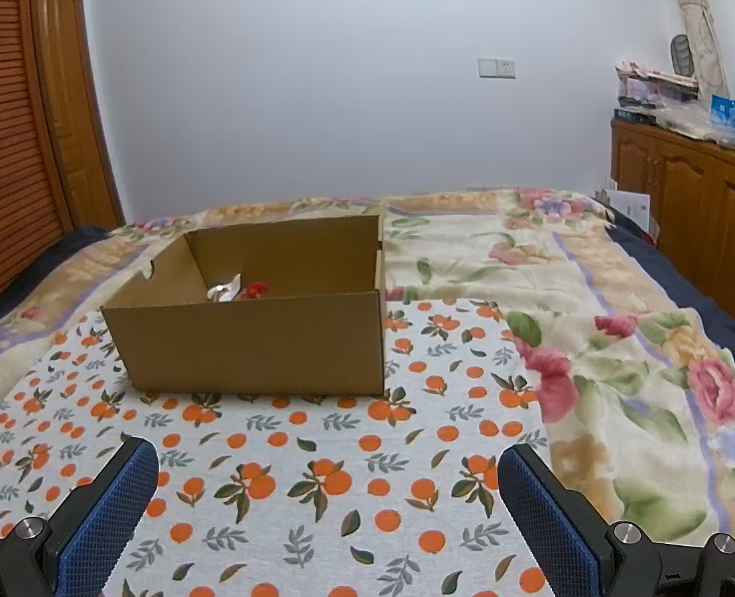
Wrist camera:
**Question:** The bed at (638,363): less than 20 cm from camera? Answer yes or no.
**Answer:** No

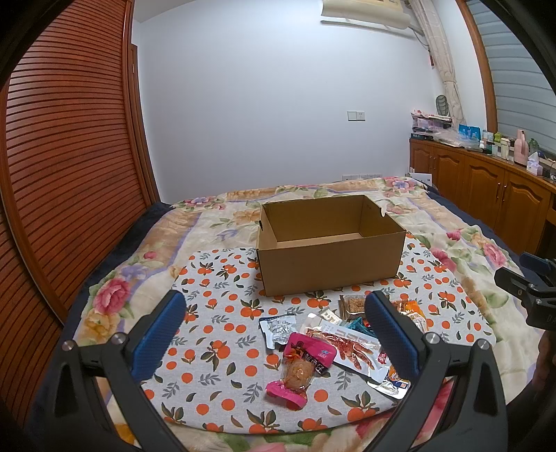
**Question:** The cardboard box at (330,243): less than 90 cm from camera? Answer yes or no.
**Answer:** Yes

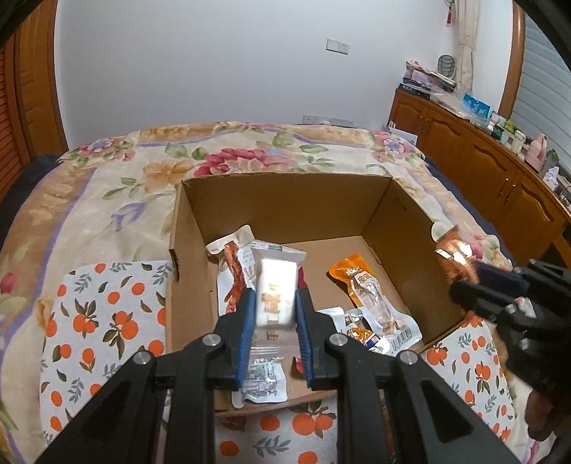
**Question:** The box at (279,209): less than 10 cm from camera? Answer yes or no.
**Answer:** No

